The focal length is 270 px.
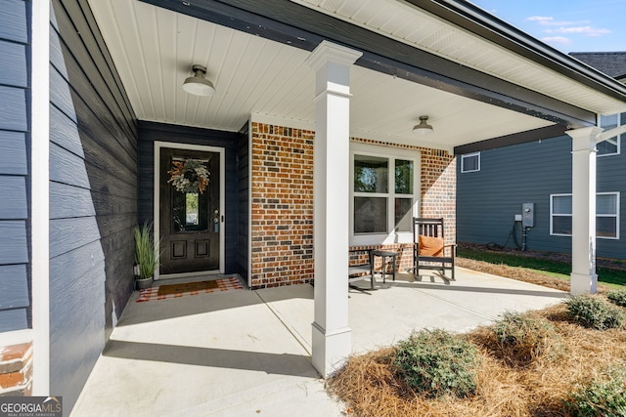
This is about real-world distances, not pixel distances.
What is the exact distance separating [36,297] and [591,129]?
18.8ft

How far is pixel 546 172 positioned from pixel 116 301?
32.8 ft

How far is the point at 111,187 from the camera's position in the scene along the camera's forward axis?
8.18 feet

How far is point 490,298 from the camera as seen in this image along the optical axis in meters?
3.64

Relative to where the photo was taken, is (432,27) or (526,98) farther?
(526,98)

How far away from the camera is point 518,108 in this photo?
9.84ft

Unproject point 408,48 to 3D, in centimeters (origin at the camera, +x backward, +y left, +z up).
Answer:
(-219, -77, 129)

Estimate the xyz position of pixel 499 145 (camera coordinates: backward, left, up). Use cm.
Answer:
(-502, -343, 115)

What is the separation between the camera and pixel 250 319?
287 centimetres

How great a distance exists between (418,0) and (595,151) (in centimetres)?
390

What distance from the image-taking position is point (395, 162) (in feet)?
17.1

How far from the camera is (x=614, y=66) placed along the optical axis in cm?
728

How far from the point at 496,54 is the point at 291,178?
2.76 metres

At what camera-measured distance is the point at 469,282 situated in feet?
14.4

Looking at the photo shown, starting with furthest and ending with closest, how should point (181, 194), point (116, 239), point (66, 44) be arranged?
point (181, 194)
point (116, 239)
point (66, 44)

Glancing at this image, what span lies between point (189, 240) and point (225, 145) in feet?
5.62

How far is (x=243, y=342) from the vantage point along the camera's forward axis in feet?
7.89

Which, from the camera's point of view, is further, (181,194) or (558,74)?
(181,194)

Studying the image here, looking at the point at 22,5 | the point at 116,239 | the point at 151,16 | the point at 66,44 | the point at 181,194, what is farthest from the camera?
the point at 181,194

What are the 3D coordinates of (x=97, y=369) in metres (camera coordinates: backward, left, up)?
(-1.99, 1.57, -1.17)

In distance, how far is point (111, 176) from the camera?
8.18 feet

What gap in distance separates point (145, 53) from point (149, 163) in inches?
87.9
